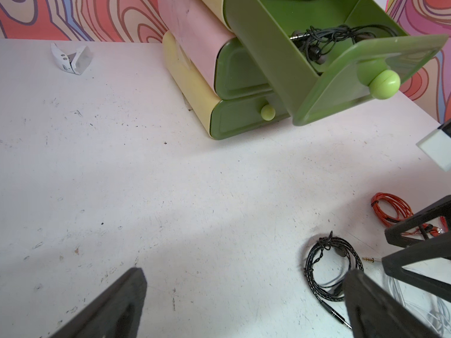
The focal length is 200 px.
### Camera-to-round knob located at x=385, y=85 range? Round it. Reply in plain English.
Around 17 cm.

### vertical distance from gripper axis to the round knob located at x=385, y=85 (end-effector frame)? Round it. Reply in plain English.
7 cm up in the wrist view.

### how much left or right till im lined up with the round knob located at x=385, y=85
Round it. Reply in plain English.
12 cm right, approximately.

